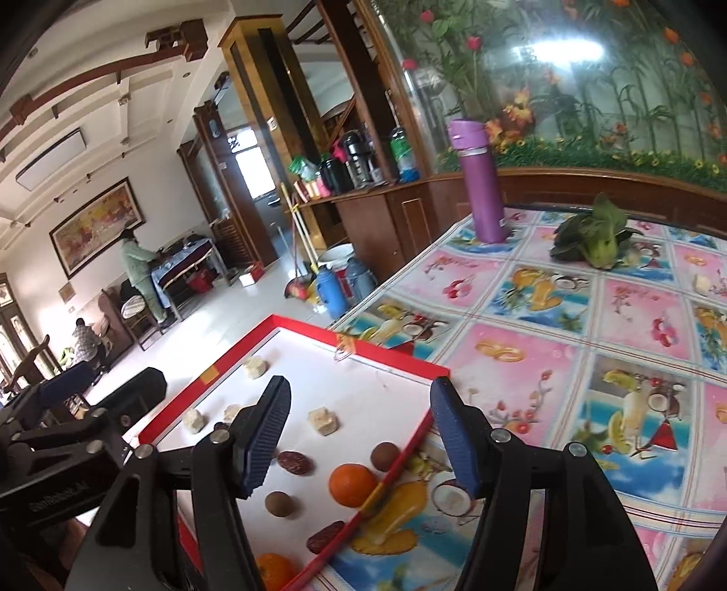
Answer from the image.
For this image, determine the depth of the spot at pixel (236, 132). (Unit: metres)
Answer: ~4.19 m
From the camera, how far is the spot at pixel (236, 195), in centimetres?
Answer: ~319 cm
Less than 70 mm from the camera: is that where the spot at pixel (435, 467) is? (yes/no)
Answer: No
